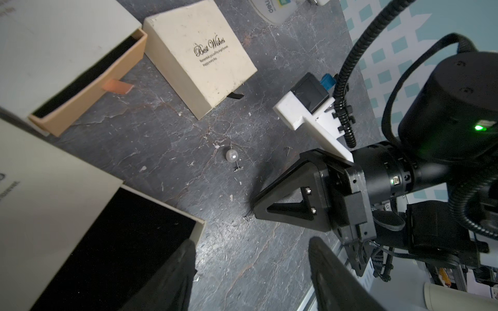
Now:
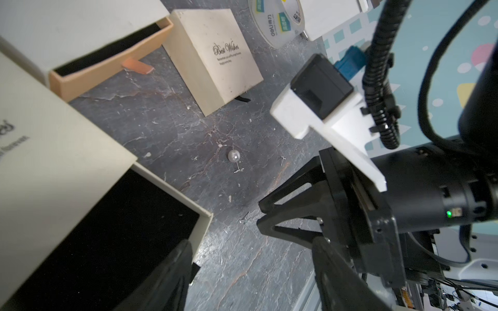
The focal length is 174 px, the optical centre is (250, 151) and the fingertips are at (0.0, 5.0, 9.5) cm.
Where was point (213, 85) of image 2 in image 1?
[198, 90]
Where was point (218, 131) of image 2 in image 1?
[214, 132]
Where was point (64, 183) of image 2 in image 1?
[57, 215]
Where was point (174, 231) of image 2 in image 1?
[172, 239]
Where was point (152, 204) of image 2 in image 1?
[147, 218]
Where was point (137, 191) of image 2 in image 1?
[130, 208]
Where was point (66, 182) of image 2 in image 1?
[58, 215]
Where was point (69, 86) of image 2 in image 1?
[52, 124]
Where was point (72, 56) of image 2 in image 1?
[47, 96]
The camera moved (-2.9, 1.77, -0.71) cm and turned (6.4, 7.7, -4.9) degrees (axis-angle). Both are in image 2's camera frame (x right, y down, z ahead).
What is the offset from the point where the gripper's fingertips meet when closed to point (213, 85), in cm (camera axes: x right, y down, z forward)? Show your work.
Match in image 1: (198, 90)
Lens distortion: small
With the camera's turn undone = (198, 90) rotated by (-6.4, -7.7, 4.9) degrees = (178, 104)
Shift in x = 178 − 213 = -35 px
Pixels from centre = 178 − 250 = -72 px
Depth = (focal length × move right − pixels from centre × move ahead) / shift = (174 × (-2.9) − (-72) × (-0.71)) / (-35) = (-504.6 − 51.12) / (-35) = -555.72 / (-35) = 15.9 cm
Right of the camera ≈ -3.4 cm
Down from the camera ≈ -5.6 cm
From the fingertips = (right, down, depth) − fingertips = (-3.4, -5.6, 15.9) − (0.0, 5.0, 9.5) = (-3.4, -10.6, 6.4) cm
Between the fingers? no
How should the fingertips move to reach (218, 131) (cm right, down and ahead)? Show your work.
Match in image 1: (214, 132)
Lens distortion: small
With the camera's turn undone = (214, 132) rotated by (-6.4, -7.7, 4.9) degrees = (190, 147)
Shift in x = 190 − 218 = -28 px
Pixels from centre = 190 − 250 = -60 px
Depth = (focal length × move right − pixels from centre × move ahead) / shift = (174 × (-2.9) − (-60) × (-0.71)) / (-28) = (-504.6 − 42.6) / (-28) = -547.2 / (-28) = 19.5 cm
Right of the camera ≈ -3.6 cm
Down from the camera ≈ -2.0 cm
From the fingertips = (right, down, depth) − fingertips = (-3.6, -2.0, 19.5) − (0.0, 5.0, 9.5) = (-3.6, -7.0, 10.0) cm
Between the fingers? no
